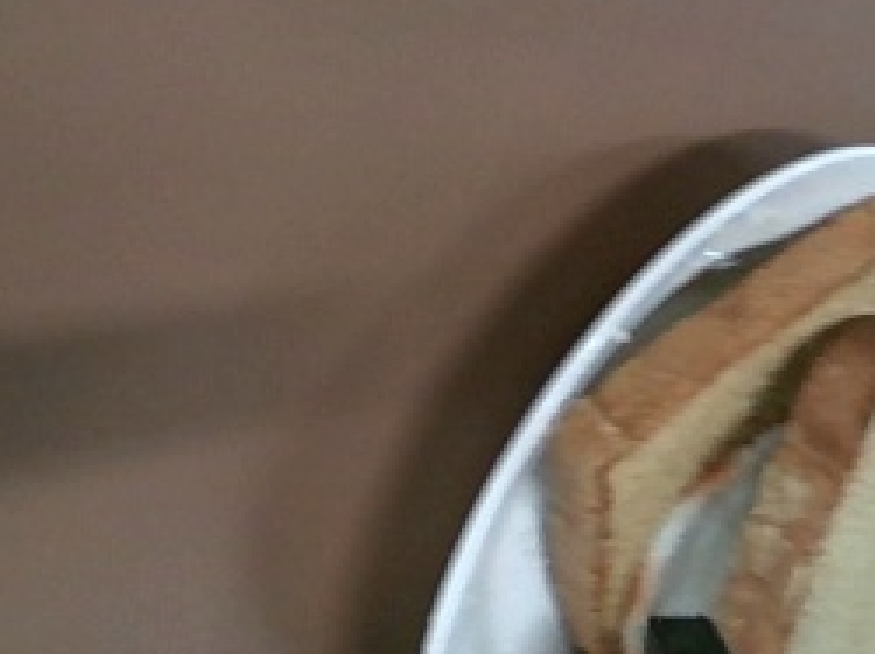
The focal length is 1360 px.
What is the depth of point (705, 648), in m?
0.138
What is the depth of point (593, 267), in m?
0.337
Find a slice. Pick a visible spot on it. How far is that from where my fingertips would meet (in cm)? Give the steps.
Where the fingertips would meet: pixel (248, 646), depth ≈ 16.4 cm
Slice: pixel (691, 396), depth ≈ 31.1 cm
Forward = object depth − fingertip depth = 31.1 − 16.4 = 14.7 cm
Right of the fingertips ≈ 9.3 cm
Down from the fingertips ≈ -0.2 cm
Distance = √(forward² + right² + down²) = √(14.7² + 9.3² + (-0.2)²) = 17.4 cm
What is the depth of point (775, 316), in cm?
32.3
